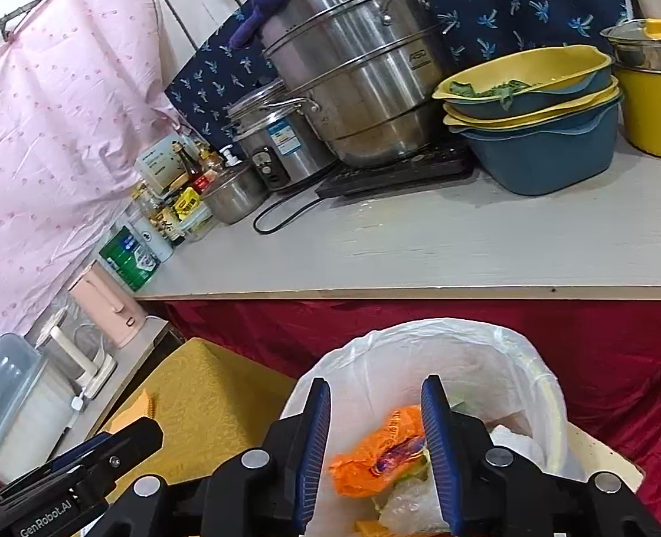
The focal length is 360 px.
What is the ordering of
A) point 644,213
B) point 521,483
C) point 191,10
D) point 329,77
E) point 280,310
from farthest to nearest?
point 191,10 > point 280,310 > point 329,77 > point 644,213 > point 521,483

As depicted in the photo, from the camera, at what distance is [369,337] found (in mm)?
353

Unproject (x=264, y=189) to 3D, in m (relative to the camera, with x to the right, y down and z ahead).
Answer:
(-0.177, -0.210, 0.952)

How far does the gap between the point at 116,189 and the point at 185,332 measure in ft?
1.883

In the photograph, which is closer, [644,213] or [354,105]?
[644,213]

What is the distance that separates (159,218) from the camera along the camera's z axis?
1121 millimetres

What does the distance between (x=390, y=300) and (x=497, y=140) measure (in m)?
0.216

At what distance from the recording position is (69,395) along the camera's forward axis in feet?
2.535

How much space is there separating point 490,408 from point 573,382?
0.260 metres

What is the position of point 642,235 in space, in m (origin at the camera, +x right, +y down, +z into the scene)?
(0.287, -0.039, 0.249)

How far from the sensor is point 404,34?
1.410 feet

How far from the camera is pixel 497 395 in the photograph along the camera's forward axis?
1.047ft

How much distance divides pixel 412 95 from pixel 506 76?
0.142m

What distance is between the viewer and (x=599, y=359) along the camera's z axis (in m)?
0.417

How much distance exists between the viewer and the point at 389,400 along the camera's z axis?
14.81 inches

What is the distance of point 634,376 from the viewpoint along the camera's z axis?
1.354ft

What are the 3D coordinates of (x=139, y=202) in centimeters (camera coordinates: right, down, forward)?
(-70.8, -25.3, 120.8)

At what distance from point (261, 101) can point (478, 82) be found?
477 mm

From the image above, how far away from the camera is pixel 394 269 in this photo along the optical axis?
0.410 metres

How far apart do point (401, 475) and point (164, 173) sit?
127.9cm

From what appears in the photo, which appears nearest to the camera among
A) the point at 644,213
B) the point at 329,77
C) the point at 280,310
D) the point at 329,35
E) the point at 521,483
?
the point at 521,483

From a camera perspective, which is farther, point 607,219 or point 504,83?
point 504,83

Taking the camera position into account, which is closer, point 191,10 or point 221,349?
point 221,349
